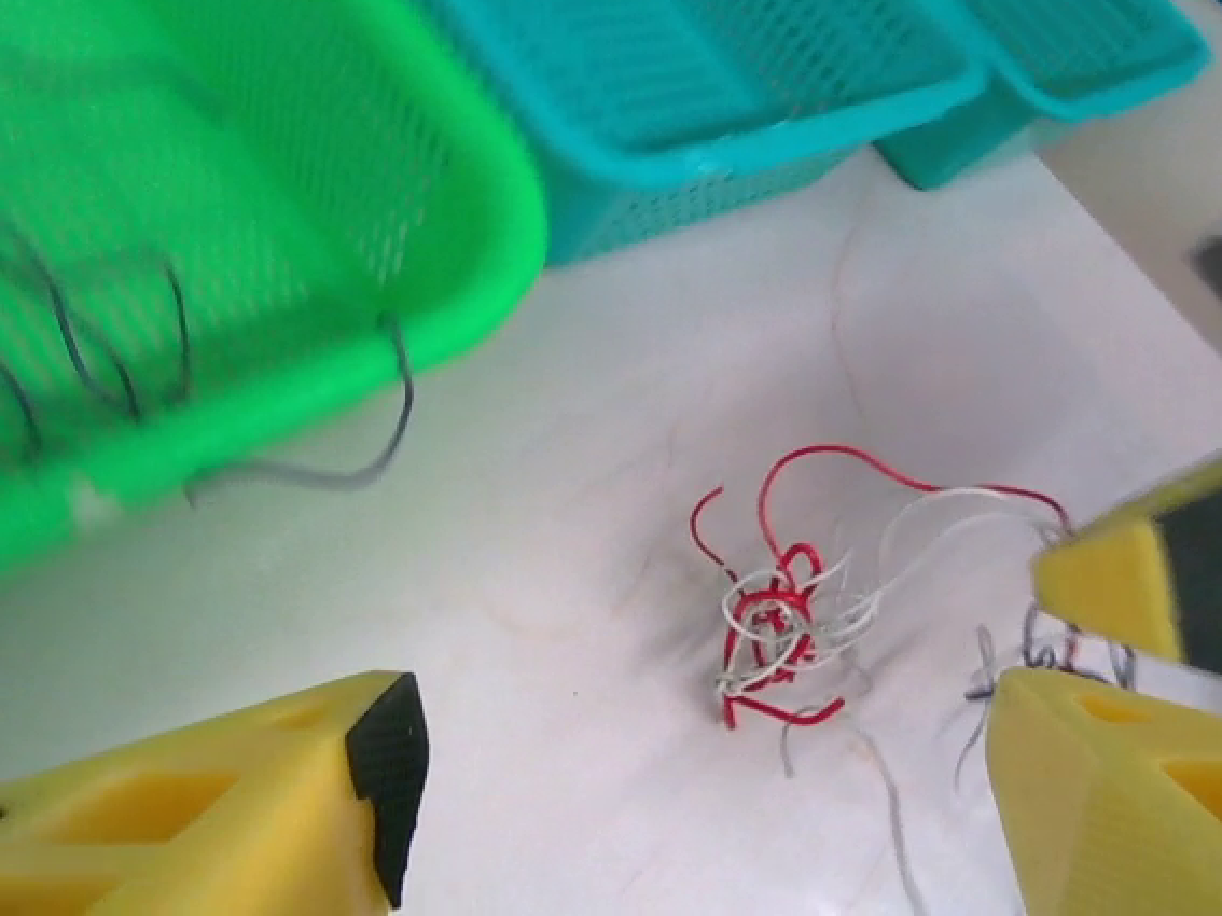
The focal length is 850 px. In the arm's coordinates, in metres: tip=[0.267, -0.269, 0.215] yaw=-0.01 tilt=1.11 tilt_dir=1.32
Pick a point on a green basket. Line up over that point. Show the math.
Green basket: pixel (242, 130)
Spot straight below the gripper: (417, 881)
Error right in the image: about -0.117 m
Error up in the image: about 0.256 m
Image right, in the arm's axes = (cos(yaw), sin(yaw)) = (cos(-0.01), sin(-0.01)) = (1.000, -0.010)
Image up, in the arm's axes = (-sin(yaw), cos(yaw)) = (0.010, 1.000)
Move = error right * image right + error up * image up = -0.117 * (1.000, -0.010) + 0.256 * (0.010, 1.000) = (-0.114, 0.257) m
Target = tip + move = (0.267, -0.269) + (-0.114, 0.257) = (0.153, -0.012) m
Distance to move = sqrt((-0.114)^2 + 0.257^2) = 0.281 m
Already lined up (within 0.02 m)? 0.281 >= 0.02, so no
